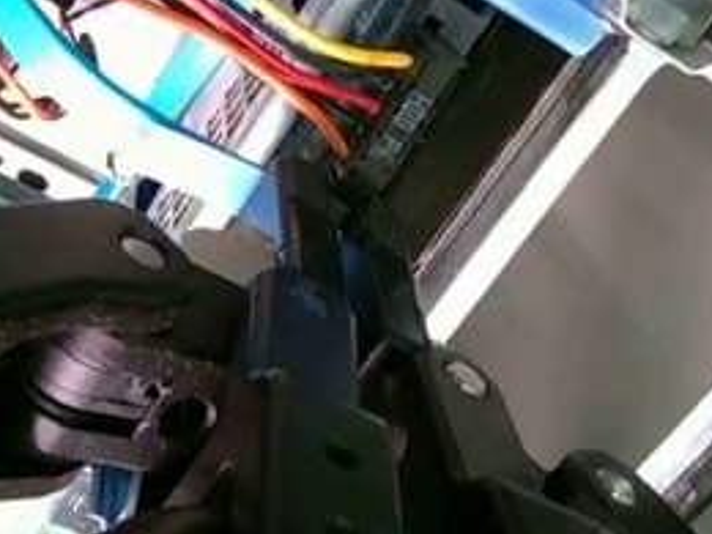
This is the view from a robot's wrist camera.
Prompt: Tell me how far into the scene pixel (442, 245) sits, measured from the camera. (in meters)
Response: ~0.169 meters

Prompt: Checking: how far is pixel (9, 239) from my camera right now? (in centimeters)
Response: ~10.0 centimeters

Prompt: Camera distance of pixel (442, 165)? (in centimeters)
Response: ~16.1 centimeters

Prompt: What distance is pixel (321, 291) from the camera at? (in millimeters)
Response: ~122 millimeters

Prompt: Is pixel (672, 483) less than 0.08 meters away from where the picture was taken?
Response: no

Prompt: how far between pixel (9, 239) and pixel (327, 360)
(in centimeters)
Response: ~3.3 centimeters

